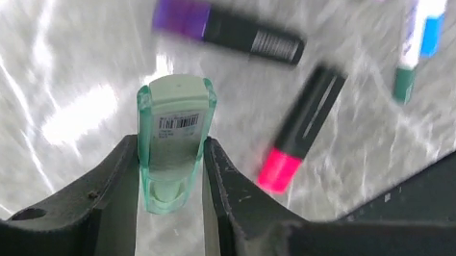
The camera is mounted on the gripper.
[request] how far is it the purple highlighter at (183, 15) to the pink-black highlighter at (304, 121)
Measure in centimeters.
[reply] 12.1 centimetres.
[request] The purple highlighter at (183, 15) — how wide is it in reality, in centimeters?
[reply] 2.3 centimetres.
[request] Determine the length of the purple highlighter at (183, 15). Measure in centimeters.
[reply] 10.4 centimetres.
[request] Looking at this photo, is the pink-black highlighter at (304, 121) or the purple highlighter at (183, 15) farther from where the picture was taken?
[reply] The pink-black highlighter.
